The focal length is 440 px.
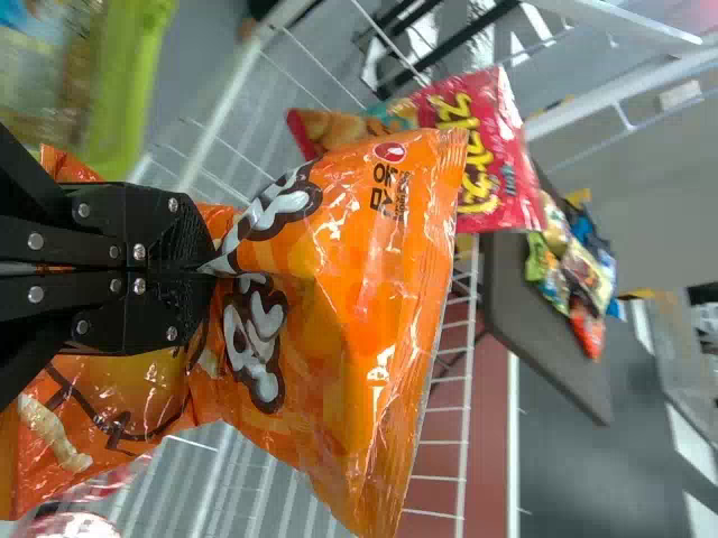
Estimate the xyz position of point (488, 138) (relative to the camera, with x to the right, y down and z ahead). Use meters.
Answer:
(0.121, -0.125, 0.427)

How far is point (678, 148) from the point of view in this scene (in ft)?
5.082

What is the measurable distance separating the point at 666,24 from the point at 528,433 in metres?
2.532

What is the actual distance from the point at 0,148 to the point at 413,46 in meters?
3.036

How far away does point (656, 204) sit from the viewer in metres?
1.671

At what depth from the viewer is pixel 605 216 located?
1.778 metres

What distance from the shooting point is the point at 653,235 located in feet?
5.820

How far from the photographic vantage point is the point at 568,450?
9.132 ft

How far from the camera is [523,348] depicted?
43.05 inches

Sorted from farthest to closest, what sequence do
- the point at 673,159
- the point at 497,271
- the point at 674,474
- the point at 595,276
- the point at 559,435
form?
the point at 674,474, the point at 559,435, the point at 673,159, the point at 595,276, the point at 497,271

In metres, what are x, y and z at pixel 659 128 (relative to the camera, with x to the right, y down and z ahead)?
(1.064, -0.500, 1.579)

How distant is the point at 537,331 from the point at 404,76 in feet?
6.545

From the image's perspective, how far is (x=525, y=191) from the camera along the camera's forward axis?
0.438 metres

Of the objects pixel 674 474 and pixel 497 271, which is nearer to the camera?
pixel 497 271

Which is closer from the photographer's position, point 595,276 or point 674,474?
point 595,276

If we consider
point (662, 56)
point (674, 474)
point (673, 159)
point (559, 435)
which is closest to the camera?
point (662, 56)

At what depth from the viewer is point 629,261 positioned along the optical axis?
1.914 meters

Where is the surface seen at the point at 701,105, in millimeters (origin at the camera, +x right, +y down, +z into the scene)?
(1166, -557, 1512)

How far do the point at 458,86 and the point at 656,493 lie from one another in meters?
4.409

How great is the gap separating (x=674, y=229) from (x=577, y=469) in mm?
1802

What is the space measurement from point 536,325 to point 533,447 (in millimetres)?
1673

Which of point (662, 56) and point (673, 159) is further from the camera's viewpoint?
point (673, 159)

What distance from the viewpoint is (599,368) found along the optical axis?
1.419 meters
